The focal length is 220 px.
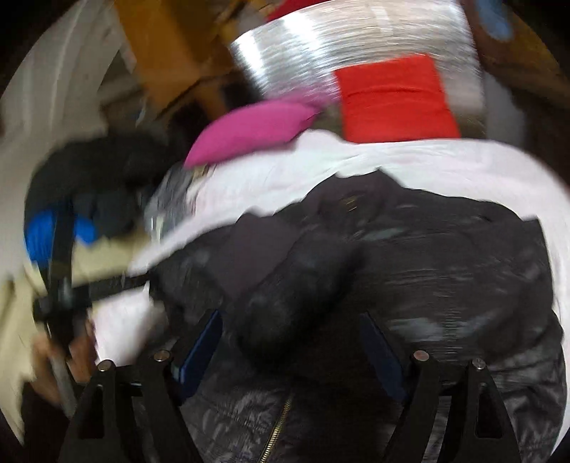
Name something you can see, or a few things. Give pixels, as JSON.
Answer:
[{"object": "zip", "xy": [281, 424]}]

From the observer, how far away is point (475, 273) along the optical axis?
159mm

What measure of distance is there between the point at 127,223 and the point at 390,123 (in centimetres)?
84.8

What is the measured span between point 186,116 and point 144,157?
0.355m

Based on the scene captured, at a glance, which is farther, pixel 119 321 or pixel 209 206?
pixel 209 206

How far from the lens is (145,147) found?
0.580 m

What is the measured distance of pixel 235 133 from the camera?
0.529 meters

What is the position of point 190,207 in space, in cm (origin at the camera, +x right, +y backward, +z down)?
(-33.2, -67.5, -14.5)

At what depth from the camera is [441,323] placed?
0.495 ft

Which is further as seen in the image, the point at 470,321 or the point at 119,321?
the point at 119,321

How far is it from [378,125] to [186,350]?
0.694 metres

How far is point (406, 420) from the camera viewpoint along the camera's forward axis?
42mm

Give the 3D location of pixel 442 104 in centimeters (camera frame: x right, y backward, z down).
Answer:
(46.4, -42.2, -44.2)

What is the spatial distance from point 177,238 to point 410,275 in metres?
0.614

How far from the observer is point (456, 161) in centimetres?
33.8

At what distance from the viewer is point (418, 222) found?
241 mm

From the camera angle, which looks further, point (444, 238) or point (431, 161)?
point (431, 161)

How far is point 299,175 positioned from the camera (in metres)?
0.500
